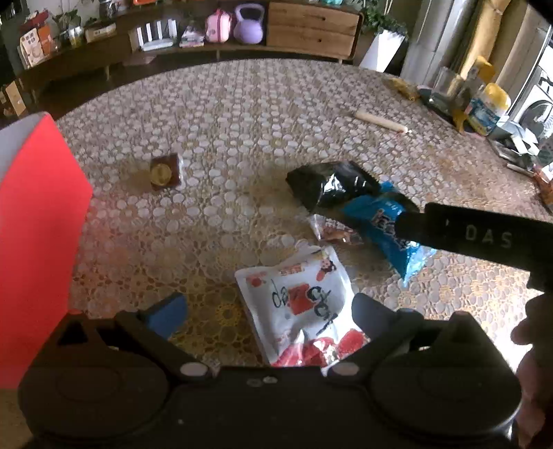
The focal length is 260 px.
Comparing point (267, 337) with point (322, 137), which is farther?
point (322, 137)

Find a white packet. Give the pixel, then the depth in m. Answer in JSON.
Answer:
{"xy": [297, 294], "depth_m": 0.158}

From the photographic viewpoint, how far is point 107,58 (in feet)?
3.726

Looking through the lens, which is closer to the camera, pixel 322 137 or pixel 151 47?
pixel 322 137

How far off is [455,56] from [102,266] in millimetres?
1833

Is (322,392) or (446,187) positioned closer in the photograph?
(322,392)

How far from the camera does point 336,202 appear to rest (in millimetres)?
220

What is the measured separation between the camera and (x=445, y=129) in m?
0.344

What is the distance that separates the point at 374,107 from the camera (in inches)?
13.37

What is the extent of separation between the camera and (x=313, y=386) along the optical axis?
5.3 centimetres

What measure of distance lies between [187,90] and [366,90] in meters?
0.293

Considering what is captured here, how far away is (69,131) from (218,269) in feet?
1.119

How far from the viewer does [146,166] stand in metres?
0.248

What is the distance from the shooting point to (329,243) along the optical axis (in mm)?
216

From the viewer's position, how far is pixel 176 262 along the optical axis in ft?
0.650

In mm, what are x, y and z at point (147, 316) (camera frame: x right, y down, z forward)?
(-50, 33, 92)

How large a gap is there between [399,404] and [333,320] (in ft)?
0.373

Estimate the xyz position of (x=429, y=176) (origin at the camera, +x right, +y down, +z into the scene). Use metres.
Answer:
(0.198, -0.074, 0.273)

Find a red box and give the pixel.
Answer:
(35,221)
